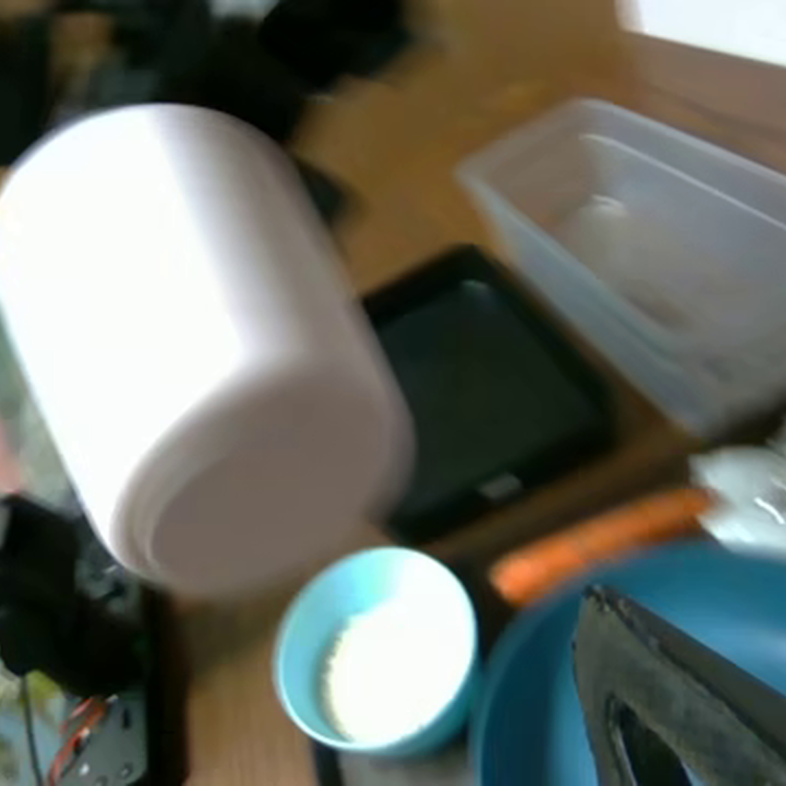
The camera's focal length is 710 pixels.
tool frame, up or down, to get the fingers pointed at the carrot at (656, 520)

Down.

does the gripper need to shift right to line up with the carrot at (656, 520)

Yes.

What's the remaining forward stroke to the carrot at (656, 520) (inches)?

Around 10.4 inches.

